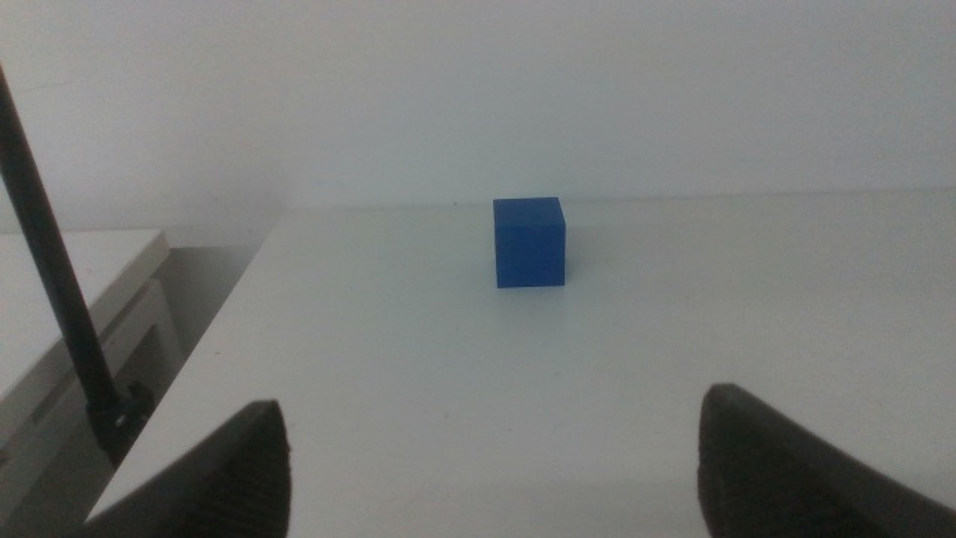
Prompt: In this wrist-cam shot, is the thin black rod on the left or the right side of the fingers? Reply in plain English.
Response: Should be left.

Prompt: Tell me how far the end effector's fingertips are from the blue cube. Reply in plain English.
Response: Around 38.2 centimetres to the blue cube.

Prompt: Let me know the depth of the thin black rod. Reply in plain English.
Response: Approximately 41.7 centimetres.

